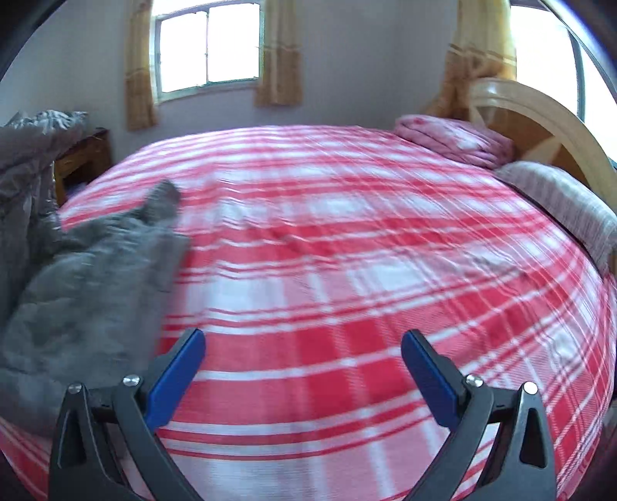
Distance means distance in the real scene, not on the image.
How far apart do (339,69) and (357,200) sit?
1.958m

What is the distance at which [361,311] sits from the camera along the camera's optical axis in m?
0.206

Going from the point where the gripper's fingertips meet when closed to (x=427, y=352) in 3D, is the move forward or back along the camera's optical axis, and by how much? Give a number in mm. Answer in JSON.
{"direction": "back", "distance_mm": 44}

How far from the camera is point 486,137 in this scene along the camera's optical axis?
2.449 ft

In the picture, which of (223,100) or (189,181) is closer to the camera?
(189,181)

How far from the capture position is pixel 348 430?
12.7cm

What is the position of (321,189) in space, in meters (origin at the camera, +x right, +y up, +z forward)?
(0.037, 0.134, 0.415)

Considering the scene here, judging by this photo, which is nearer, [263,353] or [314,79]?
[263,353]

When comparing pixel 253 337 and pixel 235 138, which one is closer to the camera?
pixel 253 337

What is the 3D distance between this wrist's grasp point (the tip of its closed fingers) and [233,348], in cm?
7.8

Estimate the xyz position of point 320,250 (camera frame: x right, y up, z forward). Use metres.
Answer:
(0.023, 0.016, 0.276)

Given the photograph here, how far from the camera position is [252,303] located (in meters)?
0.214

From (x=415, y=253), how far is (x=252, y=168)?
1.364ft

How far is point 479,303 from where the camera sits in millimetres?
204

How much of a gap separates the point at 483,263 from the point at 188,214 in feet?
1.466

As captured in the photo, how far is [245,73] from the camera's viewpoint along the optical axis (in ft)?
5.085

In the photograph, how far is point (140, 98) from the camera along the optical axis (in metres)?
1.316

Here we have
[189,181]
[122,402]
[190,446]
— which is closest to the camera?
[122,402]

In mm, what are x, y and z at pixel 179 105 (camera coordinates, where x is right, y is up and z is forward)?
(-1056, 1387, 1532)

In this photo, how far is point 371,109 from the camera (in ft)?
5.854

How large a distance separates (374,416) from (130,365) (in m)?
0.185

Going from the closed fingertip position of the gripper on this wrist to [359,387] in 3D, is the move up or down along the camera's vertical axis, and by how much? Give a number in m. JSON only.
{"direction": "down", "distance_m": 0.052}

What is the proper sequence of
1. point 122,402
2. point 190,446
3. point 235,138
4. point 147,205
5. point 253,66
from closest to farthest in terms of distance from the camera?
point 122,402 → point 190,446 → point 147,205 → point 235,138 → point 253,66

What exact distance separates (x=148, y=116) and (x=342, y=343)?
7.490 feet

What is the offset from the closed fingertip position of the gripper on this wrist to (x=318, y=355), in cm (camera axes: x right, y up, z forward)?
(1.2, -3.4, 4.4)

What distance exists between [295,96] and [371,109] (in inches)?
28.14

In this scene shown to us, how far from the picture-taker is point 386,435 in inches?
4.76
